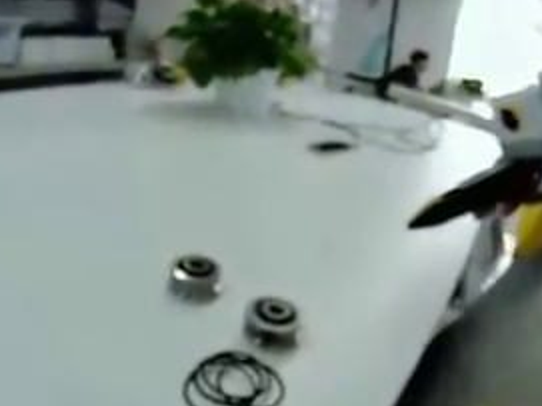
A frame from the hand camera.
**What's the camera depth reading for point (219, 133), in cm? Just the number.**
84.1

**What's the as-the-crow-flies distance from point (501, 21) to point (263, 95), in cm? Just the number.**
486.3

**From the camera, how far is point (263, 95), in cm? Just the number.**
99.2

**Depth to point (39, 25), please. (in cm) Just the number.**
241.0

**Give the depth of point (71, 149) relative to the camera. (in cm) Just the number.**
61.2

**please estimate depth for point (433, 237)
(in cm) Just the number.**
52.9

